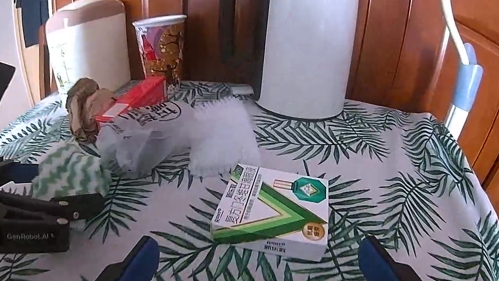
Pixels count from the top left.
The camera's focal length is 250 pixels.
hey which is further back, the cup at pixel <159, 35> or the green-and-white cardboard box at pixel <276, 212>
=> The cup
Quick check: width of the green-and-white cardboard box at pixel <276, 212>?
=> 0.077 metres
